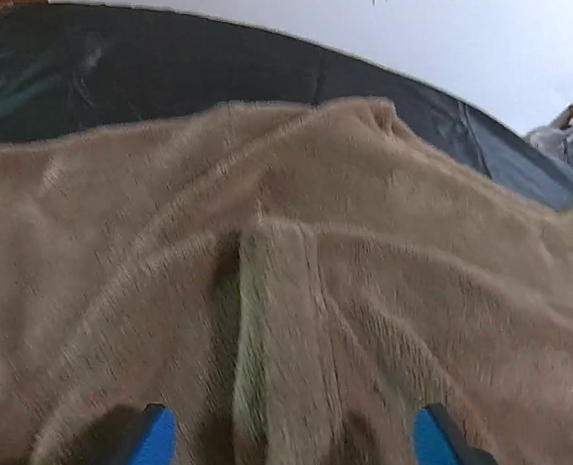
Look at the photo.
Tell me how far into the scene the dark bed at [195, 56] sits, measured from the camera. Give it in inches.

12 inches

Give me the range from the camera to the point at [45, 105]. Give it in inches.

9 inches

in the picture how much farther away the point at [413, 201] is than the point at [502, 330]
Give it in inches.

2 inches

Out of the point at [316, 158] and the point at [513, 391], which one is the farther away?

The point at [316, 158]

